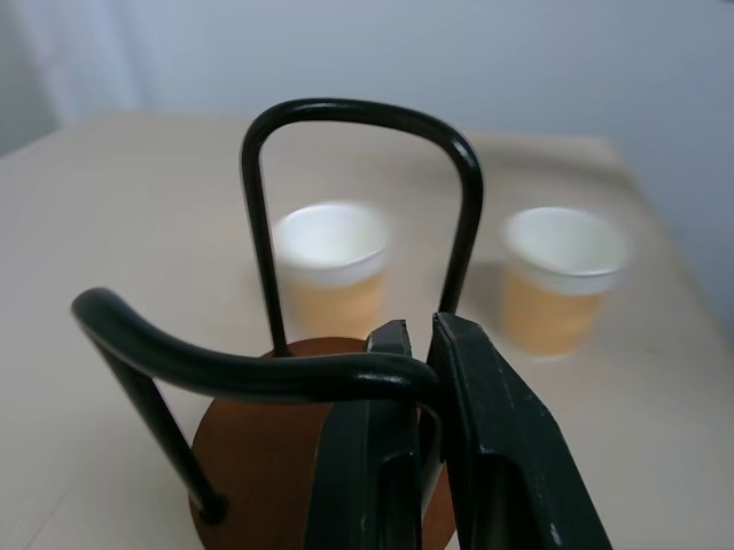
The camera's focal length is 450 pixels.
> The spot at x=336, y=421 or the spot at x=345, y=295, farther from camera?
Probably the spot at x=345, y=295.
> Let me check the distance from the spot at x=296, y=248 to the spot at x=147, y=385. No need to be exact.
About 19 centimetres.
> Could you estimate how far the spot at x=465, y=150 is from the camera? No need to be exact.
Roughly 11 centimetres from the viewpoint.
